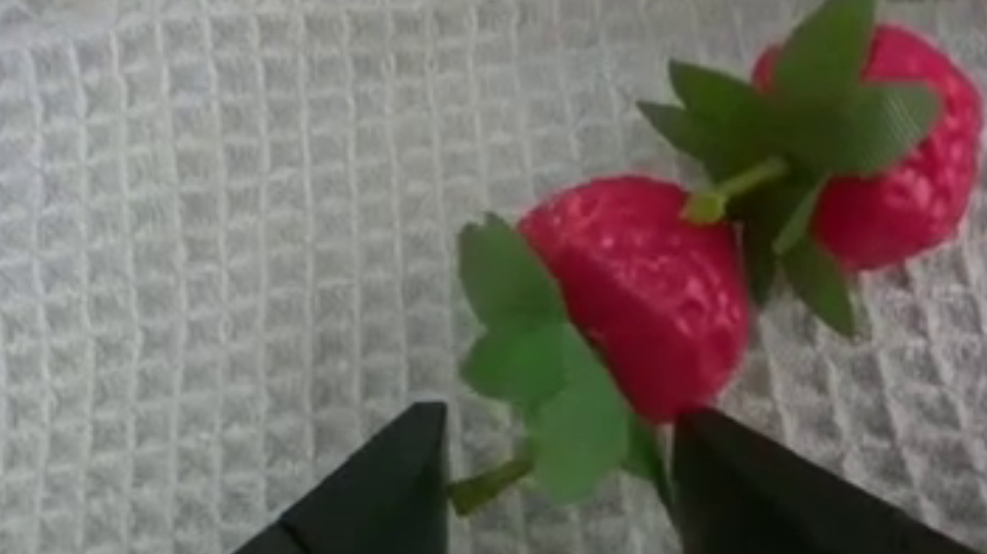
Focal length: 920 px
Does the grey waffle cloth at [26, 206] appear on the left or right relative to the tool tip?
left
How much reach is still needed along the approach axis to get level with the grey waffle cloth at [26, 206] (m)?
0.042 m
